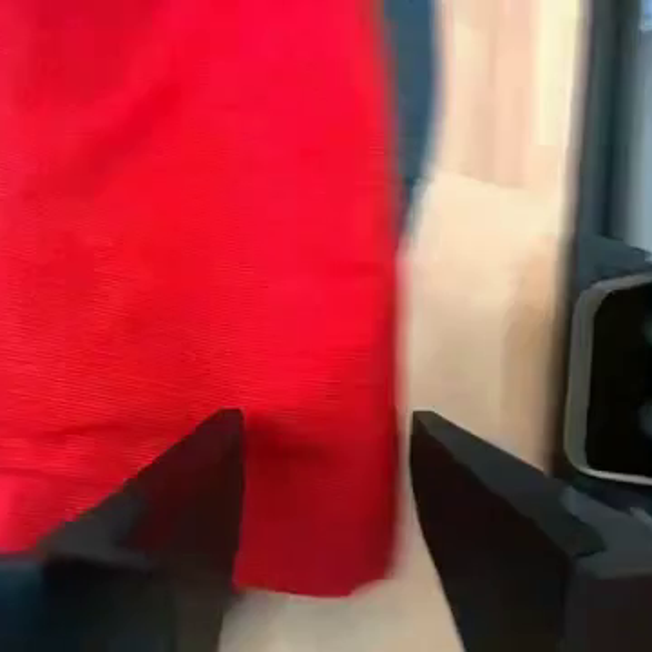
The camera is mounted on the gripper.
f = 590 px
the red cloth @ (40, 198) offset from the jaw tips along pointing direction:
1.4 cm.
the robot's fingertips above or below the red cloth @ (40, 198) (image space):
Below.
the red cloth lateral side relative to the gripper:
Left.
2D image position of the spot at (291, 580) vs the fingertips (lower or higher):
Lower.
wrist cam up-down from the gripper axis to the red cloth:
4.2 cm up.
